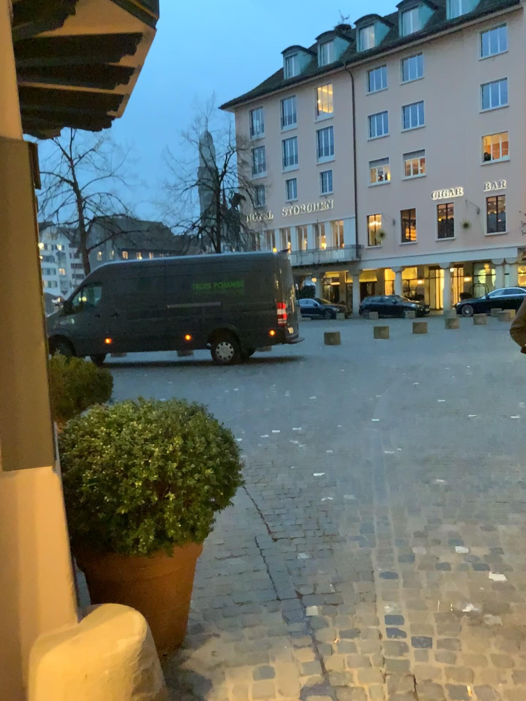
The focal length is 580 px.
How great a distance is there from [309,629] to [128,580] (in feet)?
2.68

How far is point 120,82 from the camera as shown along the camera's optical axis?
3.99 m

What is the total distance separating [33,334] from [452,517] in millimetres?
2895

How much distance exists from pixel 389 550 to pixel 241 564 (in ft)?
2.71

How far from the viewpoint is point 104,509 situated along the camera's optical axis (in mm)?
2104

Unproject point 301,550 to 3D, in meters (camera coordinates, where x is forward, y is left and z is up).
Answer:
(3.32, -0.23, -1.18)

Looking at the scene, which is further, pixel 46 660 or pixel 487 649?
pixel 487 649

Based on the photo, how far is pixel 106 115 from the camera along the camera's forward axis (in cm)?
447

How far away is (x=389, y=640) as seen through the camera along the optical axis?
2373 millimetres

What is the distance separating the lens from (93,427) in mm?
2260

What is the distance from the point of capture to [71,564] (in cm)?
194

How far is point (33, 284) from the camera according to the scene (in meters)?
1.75

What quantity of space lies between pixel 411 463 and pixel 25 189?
3953 millimetres

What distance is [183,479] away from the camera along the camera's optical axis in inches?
86.3

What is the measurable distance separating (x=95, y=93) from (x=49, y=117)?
463mm

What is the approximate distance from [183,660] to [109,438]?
36.4 inches

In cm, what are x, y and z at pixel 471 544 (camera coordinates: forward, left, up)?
(323, -116, -112)

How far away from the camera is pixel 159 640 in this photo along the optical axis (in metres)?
2.33

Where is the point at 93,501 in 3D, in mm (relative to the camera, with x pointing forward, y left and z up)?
(2109, 611, -574)
